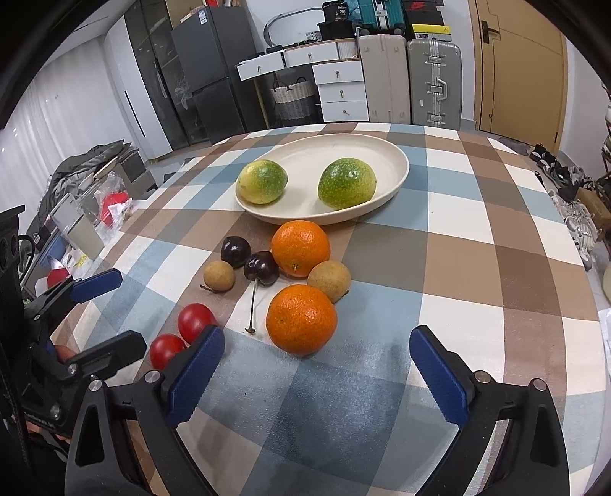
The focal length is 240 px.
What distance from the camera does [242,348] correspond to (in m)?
0.151

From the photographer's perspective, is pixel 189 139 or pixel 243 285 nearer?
pixel 243 285

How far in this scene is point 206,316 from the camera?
0.134 m

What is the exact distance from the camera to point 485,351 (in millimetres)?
115

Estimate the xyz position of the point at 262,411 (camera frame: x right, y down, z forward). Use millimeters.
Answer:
(-34, 91, 121)

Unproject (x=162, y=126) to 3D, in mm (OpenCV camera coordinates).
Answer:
(-1937, -1734, 2091)

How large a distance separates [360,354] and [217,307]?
0.117 metres

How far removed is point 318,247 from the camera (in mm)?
162

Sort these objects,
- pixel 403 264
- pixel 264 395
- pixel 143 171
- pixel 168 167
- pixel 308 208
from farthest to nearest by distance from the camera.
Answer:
1. pixel 168 167
2. pixel 143 171
3. pixel 308 208
4. pixel 403 264
5. pixel 264 395

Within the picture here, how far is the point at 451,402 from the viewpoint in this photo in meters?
0.062

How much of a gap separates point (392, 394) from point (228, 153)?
0.501m

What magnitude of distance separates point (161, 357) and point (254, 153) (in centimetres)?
38.0

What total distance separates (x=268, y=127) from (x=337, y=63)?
3.006 ft

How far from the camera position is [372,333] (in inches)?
5.66

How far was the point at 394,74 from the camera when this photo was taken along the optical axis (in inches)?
50.74

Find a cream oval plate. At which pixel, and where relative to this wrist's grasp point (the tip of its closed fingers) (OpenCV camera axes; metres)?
(397,167), offset (0.093, -0.148, 0.116)

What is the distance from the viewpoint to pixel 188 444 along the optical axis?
0.346 feet

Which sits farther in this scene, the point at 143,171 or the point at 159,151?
the point at 159,151
